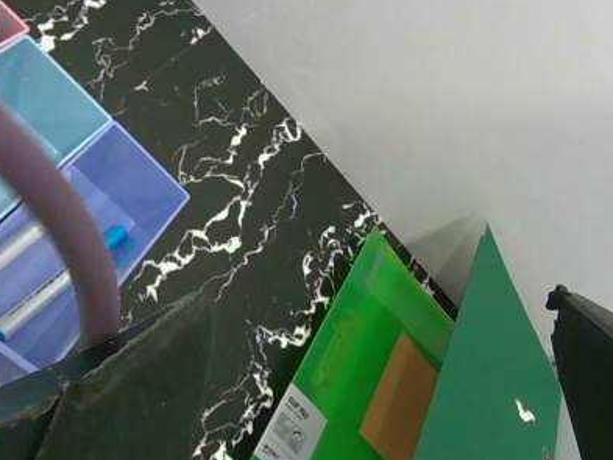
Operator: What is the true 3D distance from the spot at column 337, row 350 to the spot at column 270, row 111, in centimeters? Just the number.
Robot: 26.2
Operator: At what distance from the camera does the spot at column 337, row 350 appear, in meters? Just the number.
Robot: 0.590
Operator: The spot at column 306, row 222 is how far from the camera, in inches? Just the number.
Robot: 25.3
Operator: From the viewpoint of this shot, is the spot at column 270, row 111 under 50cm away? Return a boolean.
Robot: False
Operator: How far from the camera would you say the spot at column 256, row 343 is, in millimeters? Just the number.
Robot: 546
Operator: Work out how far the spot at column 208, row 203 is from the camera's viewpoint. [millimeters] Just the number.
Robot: 565
